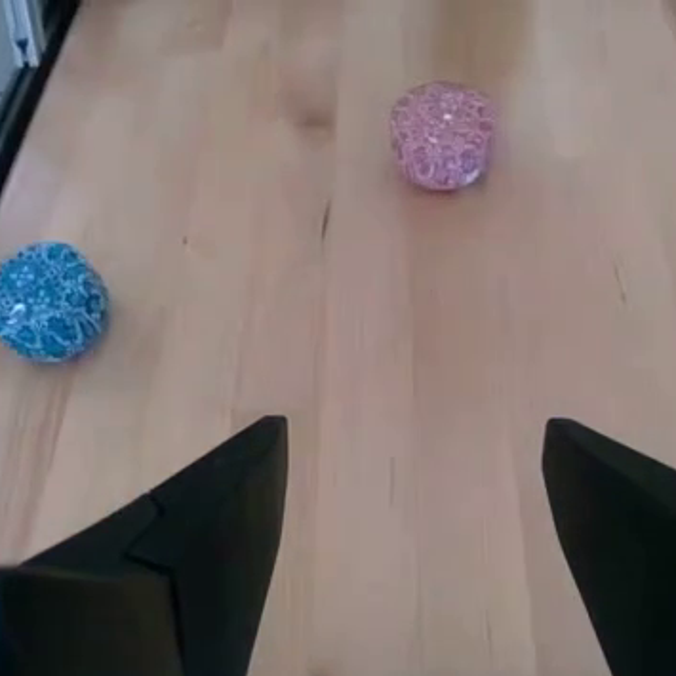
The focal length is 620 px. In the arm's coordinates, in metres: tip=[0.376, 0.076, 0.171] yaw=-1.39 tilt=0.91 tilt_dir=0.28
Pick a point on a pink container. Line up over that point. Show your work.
Pink container: pixel (440, 122)
Where the gripper would land: (444, 602)
Offset right in the picture ≈ 0.014 m
Offset up in the picture ≈ 0.250 m
Picture right, in the arm's axes = (cos(yaw), sin(yaw)) = (cos(-1.39), sin(-1.39)) = (0.180, -0.984)
Picture up, in the arm's axes = (-sin(yaw), cos(yaw)) = (0.984, 0.180)
Move = offset right × picture right + offset up × picture up = 0.014 × (0.180, -0.984) + 0.250 × (0.984, 0.180) = (0.249, 0.031) m
New position = tip + move = (0.376, 0.076) + (0.249, 0.031) = (0.625, 0.107) m
Length of the move = √(0.249² + 0.031²) = 0.251 m
Lined up before the move (within 0.02 m)? 0.251 ≥ 0.02, so no
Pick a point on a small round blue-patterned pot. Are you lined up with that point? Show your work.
Small round blue-patterned pot: pixel (44, 296)
Where the gripper would land: (444, 602)
Offset right in the picture ≈ -0.198 m
Offset up in the picture ≈ 0.145 m
Picture right, in the arm's axes = (cos(yaw), sin(yaw)) = (cos(-1.39), sin(-1.39)) = (0.180, -0.984)
Picture up, in the arm's axes = (-sin(yaw), cos(yaw)) = (0.984, 0.180)
Move = offset right × picture right + offset up × picture up = -0.198 × (0.180, -0.984) + 0.145 × (0.984, 0.180) = (0.107, 0.221) m
New position = tip + move = (0.376, 0.076) + (0.107, 0.221) = (0.483, 0.297) m
Length of the move = √(0.107² + 0.221²) = 0.246 m
Lined up (within 0.02 m)? 0.246 ≥ 0.02, so no
